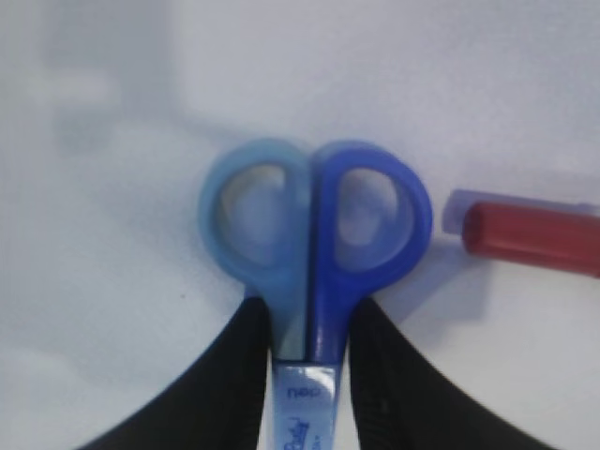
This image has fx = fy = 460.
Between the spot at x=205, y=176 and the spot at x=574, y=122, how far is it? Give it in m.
0.083 metres
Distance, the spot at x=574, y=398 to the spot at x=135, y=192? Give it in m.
0.130 metres
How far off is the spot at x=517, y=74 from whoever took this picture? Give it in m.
0.098 metres
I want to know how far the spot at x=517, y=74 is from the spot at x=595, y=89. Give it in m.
0.018 metres
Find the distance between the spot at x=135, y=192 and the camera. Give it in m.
0.108 metres
